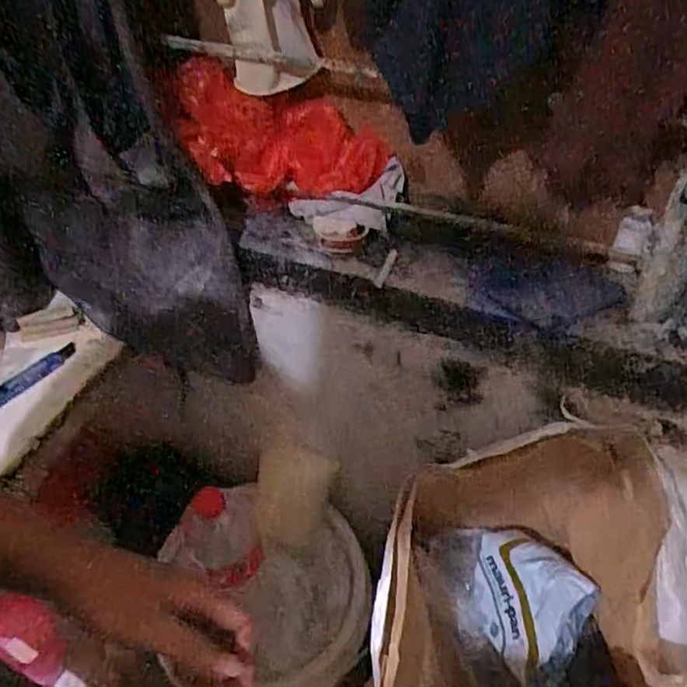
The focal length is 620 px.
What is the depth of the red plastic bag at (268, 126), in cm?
66.0
